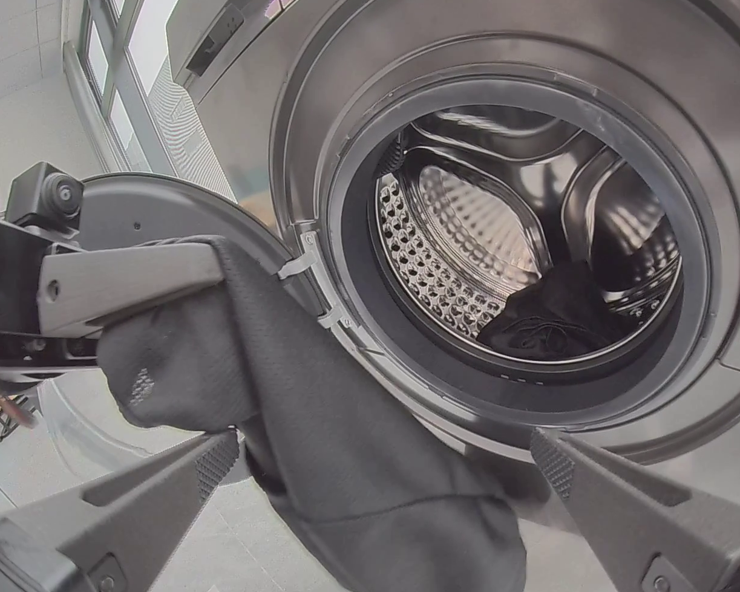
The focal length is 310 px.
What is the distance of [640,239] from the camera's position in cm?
37.3

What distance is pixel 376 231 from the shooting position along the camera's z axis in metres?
0.36

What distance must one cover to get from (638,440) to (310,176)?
0.39 m

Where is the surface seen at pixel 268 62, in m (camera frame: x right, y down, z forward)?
(-0.084, -0.190, 0.210)

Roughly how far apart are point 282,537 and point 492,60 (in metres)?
0.80

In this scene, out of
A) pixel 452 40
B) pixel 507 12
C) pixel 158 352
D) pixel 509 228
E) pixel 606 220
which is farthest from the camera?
pixel 509 228

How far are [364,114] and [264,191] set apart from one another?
16.8 centimetres

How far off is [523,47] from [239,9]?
0.22 m

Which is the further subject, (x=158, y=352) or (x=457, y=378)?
(x=457, y=378)

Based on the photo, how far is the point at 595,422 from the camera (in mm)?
237

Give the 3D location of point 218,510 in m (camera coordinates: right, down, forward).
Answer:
(-0.373, 0.535, 0.654)

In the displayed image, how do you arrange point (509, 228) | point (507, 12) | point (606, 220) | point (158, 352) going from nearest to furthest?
point (158, 352) < point (507, 12) < point (606, 220) < point (509, 228)

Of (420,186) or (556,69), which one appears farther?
(420,186)

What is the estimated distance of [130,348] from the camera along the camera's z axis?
0.276 feet

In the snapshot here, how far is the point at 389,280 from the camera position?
377mm

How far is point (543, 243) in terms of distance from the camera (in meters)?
0.45

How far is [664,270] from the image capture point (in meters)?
0.36

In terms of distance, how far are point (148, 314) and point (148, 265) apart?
0.051 ft

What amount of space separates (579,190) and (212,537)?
99.6cm

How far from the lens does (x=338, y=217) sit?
0.925ft

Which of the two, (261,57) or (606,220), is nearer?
(261,57)

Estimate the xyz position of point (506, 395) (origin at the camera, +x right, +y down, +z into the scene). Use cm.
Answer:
(14.9, 11.1, 32.1)

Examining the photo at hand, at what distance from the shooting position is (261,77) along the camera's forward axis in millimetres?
225
